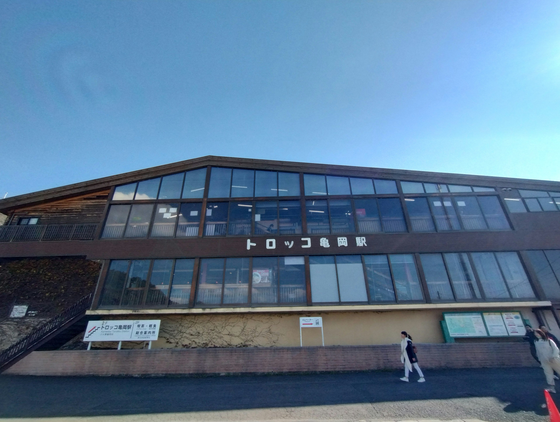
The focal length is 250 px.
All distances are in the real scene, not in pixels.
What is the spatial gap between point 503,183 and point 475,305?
688 cm

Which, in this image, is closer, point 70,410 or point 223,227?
point 70,410

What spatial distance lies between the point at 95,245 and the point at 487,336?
60.2 feet

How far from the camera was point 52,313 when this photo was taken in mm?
12633

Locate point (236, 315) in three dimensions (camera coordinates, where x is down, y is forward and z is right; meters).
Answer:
(4.73, 11.43, -1.96)

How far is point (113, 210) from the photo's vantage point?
13195 millimetres

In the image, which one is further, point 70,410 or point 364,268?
point 364,268

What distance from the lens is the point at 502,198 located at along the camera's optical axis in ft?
42.9

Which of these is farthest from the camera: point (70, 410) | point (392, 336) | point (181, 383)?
point (392, 336)

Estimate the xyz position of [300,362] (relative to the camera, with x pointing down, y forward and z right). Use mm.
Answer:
(5768, 9594, 799)

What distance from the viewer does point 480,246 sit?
12008 millimetres

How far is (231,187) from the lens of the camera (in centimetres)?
1338

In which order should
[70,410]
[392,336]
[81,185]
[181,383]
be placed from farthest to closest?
[81,185], [392,336], [181,383], [70,410]

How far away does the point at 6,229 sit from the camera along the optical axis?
13320 mm

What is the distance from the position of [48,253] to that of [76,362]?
19.4 ft

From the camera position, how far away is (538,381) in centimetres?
791

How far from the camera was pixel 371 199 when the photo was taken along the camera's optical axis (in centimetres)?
1309

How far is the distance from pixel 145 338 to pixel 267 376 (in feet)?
17.5

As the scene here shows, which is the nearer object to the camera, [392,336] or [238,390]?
[238,390]

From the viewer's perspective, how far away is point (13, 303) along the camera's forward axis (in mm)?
12688

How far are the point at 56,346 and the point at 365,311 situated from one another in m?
13.9

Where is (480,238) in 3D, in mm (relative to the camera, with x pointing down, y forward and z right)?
(1324, 12133, 9658)

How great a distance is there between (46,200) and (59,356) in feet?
30.6
